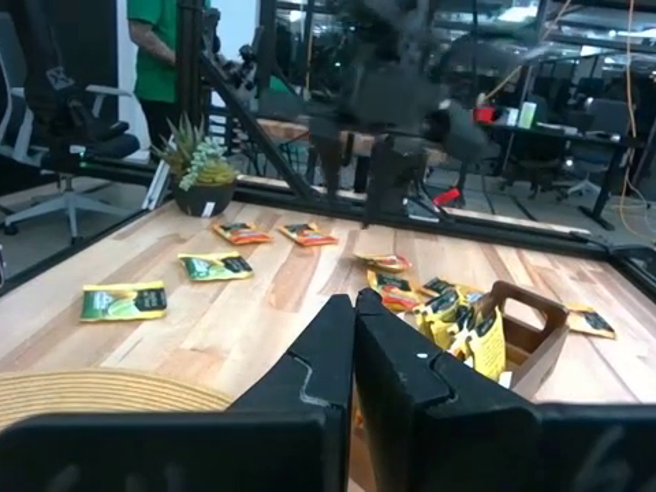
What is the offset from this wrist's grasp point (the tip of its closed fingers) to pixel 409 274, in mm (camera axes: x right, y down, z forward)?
(99, 19, 480)

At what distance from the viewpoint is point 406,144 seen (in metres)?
0.363

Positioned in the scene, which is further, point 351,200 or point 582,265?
point 351,200

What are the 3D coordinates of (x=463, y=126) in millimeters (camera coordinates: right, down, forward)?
(111, -98, 367)

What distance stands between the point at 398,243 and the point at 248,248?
235mm

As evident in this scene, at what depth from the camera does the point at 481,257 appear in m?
0.680

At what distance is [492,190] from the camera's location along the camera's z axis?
13.184 ft

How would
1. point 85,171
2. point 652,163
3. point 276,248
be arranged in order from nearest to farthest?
point 276,248, point 85,171, point 652,163

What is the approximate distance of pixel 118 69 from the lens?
3.144 meters

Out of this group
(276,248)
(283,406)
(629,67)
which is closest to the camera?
(283,406)

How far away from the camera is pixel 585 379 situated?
1.371 feet

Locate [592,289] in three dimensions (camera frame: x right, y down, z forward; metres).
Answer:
(0.367, 0.060, 0.623)

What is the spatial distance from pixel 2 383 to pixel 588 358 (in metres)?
0.515

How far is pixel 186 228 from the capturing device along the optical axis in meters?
0.627

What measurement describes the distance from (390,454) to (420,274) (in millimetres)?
529

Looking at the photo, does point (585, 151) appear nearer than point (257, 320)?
No

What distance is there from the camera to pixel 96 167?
808 millimetres

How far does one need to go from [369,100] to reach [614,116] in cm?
428.1

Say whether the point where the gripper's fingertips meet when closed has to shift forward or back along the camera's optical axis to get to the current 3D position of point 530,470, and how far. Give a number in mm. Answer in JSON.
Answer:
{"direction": "back", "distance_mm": 71}

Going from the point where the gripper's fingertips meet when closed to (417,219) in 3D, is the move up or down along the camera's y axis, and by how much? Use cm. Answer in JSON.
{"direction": "up", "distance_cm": 6.3}

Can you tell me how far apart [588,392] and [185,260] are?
1.434ft

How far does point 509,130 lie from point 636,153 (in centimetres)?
130.6

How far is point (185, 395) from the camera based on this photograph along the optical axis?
329 mm

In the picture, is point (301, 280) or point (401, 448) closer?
point (401, 448)

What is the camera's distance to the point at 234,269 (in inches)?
20.59

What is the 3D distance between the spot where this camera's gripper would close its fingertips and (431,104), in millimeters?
287

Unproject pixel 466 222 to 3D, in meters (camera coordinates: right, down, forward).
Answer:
(0.244, -0.042, 0.790)
